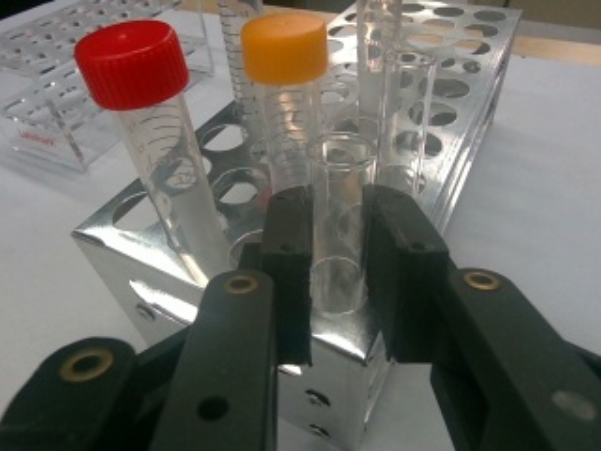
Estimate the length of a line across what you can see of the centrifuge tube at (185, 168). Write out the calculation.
True size ≈ 6.5 cm
Edge pixels: (114, 25), (228, 253)
Size in pixels = √((228 - 114)² + (253 - 25)²) = 255 px
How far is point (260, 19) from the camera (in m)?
0.10
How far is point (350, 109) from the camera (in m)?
0.17
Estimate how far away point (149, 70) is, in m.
0.08
